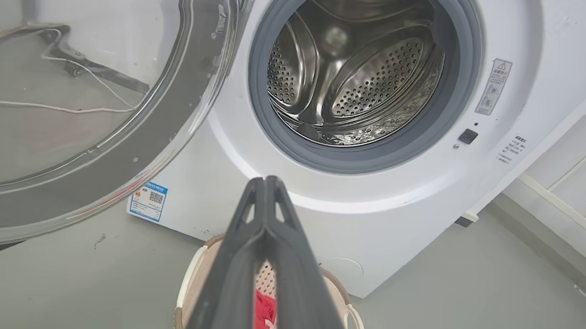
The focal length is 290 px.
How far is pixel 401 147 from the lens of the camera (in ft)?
1.703

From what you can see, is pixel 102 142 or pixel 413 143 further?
pixel 413 143

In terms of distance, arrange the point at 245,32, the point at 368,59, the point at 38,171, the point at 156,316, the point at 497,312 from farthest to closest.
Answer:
the point at 497,312, the point at 368,59, the point at 156,316, the point at 245,32, the point at 38,171

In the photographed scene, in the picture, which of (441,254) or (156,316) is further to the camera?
(441,254)

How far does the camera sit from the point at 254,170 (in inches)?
21.65

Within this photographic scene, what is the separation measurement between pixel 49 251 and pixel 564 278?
2.007m

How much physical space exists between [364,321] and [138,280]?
54.0cm

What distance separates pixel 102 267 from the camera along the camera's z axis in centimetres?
53.2

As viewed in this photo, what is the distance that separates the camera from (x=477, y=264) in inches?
45.35

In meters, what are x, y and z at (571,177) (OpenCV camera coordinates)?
(1.335, 0.063, 1.424)

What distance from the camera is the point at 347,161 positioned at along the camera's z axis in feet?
1.761

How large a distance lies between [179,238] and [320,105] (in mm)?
534

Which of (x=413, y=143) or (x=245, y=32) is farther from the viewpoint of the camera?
(x=413, y=143)

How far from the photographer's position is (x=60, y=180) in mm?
266

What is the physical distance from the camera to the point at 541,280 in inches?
50.40

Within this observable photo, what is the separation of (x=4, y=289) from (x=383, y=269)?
0.733m

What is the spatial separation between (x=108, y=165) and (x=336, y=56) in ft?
2.191

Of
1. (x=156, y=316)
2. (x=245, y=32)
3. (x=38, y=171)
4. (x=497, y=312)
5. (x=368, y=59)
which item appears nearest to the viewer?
(x=38, y=171)

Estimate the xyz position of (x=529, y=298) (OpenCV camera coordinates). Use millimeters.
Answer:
(909, 516, 1128)

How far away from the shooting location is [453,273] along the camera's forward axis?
1047 millimetres

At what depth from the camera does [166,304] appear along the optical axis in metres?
0.531

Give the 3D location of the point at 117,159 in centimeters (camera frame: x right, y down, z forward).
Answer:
(-19.3, -0.6, 30.1)

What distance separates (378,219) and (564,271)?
150.1cm
